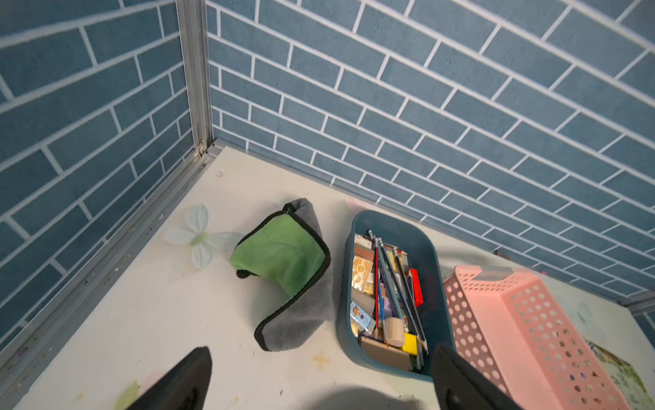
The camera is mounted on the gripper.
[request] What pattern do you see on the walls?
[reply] The walls have a brick-style tile pattern with pale lines between the tiles.
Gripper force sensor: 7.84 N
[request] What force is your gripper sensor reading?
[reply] My gripper force sensor reads 7.84 N.
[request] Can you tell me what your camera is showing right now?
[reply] I see a pale surface in a corner between blue tiled walls, holding a folded green and grey cloth, a dark teal container full of pens and other small items, and a pink basket.
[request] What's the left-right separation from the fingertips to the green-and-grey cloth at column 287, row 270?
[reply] Left 4.9 centimetres.
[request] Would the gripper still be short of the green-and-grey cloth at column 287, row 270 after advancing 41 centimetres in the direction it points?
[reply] No.
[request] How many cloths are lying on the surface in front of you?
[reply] Just one.
